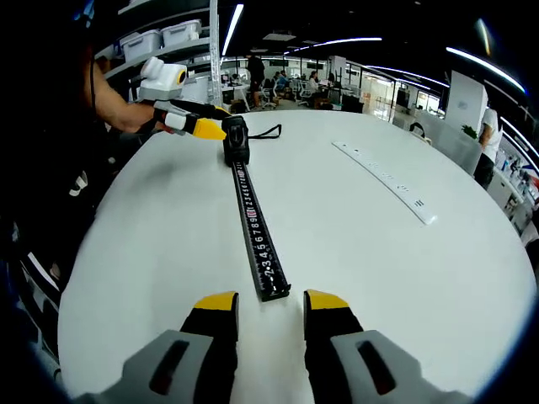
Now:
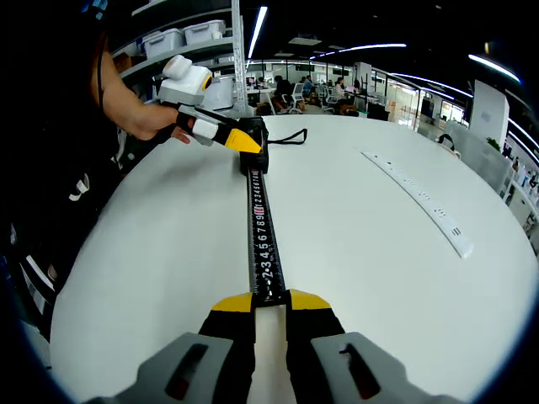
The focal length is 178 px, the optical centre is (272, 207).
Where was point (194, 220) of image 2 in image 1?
[191, 206]
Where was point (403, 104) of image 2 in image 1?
[378, 95]
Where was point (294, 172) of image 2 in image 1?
[272, 163]
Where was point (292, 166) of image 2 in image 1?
[270, 157]
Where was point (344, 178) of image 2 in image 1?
[315, 165]
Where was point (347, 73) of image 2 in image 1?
[321, 67]
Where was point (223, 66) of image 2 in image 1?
[198, 65]
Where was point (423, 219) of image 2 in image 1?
[387, 194]
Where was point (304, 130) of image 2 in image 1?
[279, 126]
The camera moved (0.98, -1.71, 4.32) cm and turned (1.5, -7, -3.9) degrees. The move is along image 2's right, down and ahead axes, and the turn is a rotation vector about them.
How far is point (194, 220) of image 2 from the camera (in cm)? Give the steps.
Match in image 1: (191, 206)
Lens distortion: too large to triangulate
Estimated depth ≈ 20.0 cm
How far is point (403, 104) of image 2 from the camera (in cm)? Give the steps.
Match in image 1: (378, 95)
Lens distortion: too large to triangulate
Estimated depth ≈ 389.9 cm
